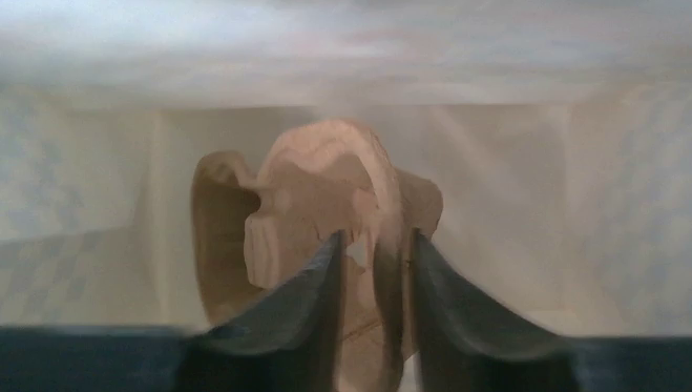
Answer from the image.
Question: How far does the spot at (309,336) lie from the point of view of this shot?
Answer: 7.4cm from the camera.

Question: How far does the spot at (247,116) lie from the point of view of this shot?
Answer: 30.6cm from the camera.

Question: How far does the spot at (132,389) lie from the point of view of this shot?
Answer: 3.3cm from the camera.

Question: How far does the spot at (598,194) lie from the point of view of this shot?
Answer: 29.0cm from the camera.

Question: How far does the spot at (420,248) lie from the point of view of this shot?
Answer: 12.6cm from the camera.

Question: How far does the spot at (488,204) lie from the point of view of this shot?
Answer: 29.8cm from the camera.

